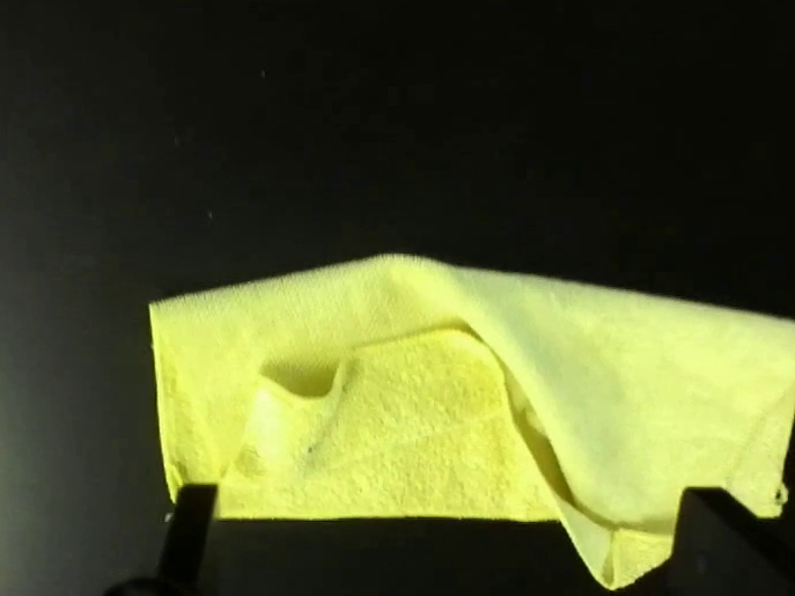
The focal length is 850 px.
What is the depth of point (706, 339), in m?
0.462
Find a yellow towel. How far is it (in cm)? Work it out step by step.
Position in the image: (391, 384)
Edges: (155, 354), (781, 469)
Apparent size = √((781 - 155)² + (469 - 354)²) = 636 px
Actual size ≈ 36.1 cm
Depth = focal length × actual size / apparent size = 850 × 36.1 / 636 = 48.2 cm
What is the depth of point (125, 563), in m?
0.506
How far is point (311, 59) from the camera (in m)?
0.417
